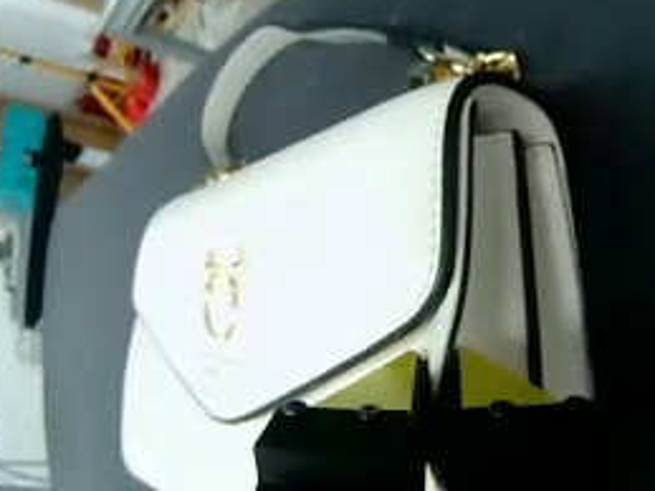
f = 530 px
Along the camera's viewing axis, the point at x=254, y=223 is 19 centimetres out.
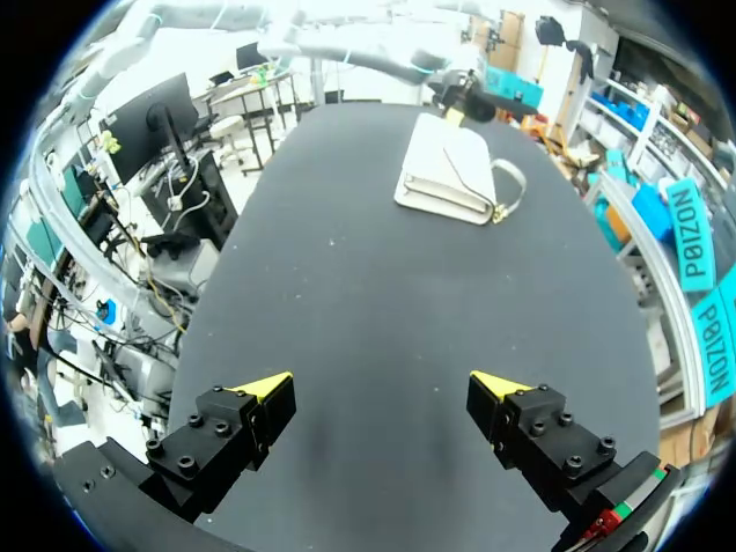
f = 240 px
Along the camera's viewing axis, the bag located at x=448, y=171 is 29 centimetres out.
